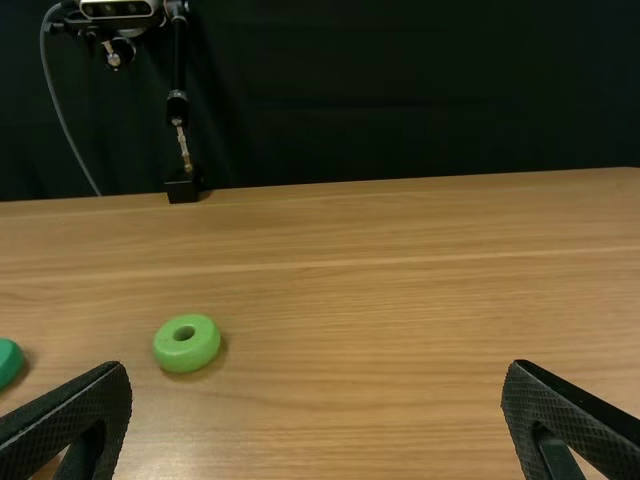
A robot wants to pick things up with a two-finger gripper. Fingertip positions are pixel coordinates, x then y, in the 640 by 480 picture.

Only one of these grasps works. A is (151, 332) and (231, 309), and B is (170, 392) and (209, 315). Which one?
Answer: B

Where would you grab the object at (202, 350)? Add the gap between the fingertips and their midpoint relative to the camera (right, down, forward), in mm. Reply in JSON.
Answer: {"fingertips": [[143, 366], [232, 333]], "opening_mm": 74, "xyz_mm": [-102, 88, 318]}

